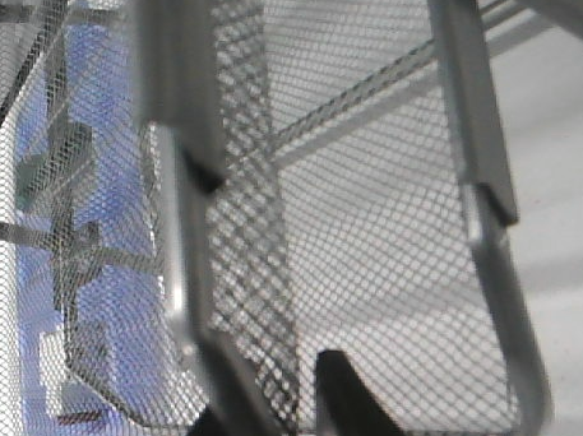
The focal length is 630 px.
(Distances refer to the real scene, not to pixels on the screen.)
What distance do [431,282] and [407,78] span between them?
0.067 m

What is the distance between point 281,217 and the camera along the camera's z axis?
0.356ft

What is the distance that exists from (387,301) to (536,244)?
2.28 inches

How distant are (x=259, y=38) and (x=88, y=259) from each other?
165mm

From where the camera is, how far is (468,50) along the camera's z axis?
0.360ft

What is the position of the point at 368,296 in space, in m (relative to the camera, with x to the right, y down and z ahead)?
(0.027, 0.028, 0.223)

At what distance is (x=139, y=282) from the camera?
23.6 cm

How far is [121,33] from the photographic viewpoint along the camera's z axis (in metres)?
0.220

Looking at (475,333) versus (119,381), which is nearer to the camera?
(475,333)

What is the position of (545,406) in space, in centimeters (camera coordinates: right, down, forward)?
(4.7, 3.5, 11.8)

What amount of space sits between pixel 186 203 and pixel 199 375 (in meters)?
0.020

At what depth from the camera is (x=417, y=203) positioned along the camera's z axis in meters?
0.205

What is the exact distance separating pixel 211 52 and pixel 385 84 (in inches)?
5.82

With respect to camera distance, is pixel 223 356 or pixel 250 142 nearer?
pixel 223 356

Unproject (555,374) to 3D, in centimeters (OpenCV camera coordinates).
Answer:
(7.1, 4.2, 17.1)

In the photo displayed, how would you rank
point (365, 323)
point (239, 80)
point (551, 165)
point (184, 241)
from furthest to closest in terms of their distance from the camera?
point (365, 323) → point (551, 165) → point (239, 80) → point (184, 241)

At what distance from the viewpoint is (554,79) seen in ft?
0.571

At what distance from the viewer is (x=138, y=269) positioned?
0.238 meters

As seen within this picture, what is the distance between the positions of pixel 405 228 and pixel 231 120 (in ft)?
0.410

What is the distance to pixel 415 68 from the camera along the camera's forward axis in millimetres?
206

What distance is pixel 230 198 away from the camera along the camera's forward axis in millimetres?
90

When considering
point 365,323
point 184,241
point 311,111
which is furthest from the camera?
point 311,111
